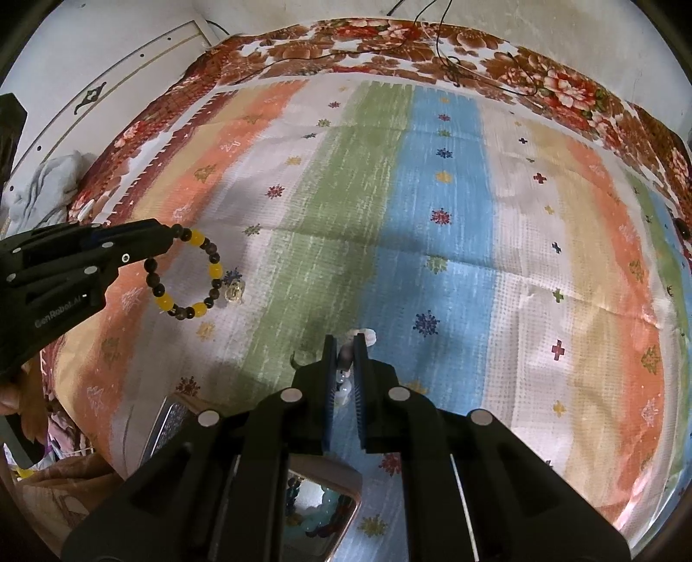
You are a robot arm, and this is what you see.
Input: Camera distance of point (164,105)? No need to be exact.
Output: Roughly 52 centimetres from the viewpoint.
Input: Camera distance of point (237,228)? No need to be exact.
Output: Roughly 28 centimetres from the viewpoint.
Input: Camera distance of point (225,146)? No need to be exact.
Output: Roughly 36 centimetres from the viewpoint.
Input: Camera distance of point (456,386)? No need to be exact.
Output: Roughly 19 centimetres from the viewpoint.
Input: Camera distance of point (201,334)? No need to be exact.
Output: Roughly 22 centimetres from the viewpoint.
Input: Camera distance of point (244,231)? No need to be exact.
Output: Roughly 27 centimetres from the viewpoint.
